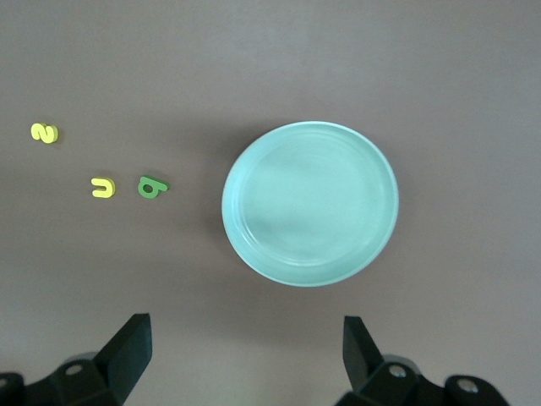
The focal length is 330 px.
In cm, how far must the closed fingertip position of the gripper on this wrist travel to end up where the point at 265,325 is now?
30.9

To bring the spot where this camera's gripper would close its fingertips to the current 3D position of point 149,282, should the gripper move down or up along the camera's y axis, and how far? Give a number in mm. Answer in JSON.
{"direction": "down", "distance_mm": 45}

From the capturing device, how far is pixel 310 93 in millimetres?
352

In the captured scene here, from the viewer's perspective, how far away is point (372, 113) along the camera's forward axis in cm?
35.9

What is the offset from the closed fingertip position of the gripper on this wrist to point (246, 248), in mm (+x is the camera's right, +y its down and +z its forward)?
(-21, -7, 230)

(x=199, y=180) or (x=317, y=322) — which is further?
(x=317, y=322)

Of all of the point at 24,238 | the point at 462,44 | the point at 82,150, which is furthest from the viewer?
the point at 24,238

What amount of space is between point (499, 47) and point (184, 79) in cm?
33.0

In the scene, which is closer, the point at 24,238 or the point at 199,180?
the point at 199,180

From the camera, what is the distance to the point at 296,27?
1.087 feet

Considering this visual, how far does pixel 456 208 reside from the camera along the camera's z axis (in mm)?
394

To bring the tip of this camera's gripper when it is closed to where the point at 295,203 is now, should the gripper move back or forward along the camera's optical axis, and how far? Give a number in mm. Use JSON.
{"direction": "forward", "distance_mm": 227}

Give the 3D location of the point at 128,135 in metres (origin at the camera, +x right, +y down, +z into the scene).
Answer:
(-0.164, -0.078, 0.369)

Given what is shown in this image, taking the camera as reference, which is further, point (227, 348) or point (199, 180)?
point (227, 348)

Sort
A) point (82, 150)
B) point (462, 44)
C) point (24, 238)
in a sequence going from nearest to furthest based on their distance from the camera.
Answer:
point (462, 44), point (82, 150), point (24, 238)

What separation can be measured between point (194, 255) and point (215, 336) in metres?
0.13

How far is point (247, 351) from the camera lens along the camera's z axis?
469 millimetres

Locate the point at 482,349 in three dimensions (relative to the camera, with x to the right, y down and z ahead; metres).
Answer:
(0.299, 0.207, 0.462)

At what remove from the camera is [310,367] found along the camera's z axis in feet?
1.57

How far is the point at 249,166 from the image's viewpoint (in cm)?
36.8

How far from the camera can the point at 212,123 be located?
36.4cm

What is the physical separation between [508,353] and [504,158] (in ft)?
0.95

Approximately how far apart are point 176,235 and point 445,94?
13.81 inches

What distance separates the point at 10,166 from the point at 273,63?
0.33m

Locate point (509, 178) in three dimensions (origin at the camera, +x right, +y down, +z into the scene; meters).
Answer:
(0.278, -0.031, 0.380)

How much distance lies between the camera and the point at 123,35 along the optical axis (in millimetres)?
335

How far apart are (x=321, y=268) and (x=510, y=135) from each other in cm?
26.4
